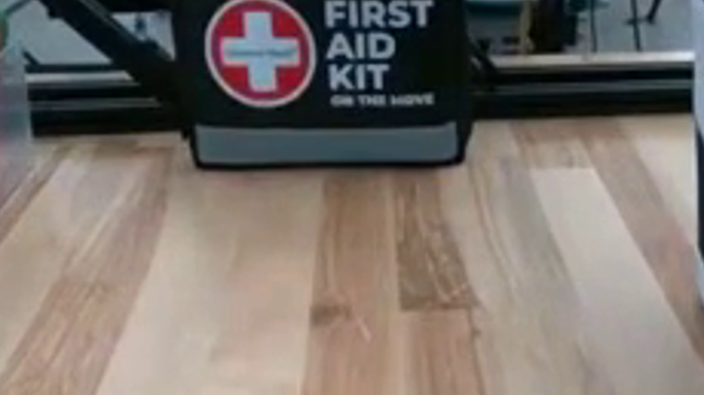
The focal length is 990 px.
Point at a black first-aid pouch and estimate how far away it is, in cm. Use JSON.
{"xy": [322, 38], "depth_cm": 59.5}
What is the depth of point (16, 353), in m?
0.449
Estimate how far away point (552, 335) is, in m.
0.461
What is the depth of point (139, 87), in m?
0.728
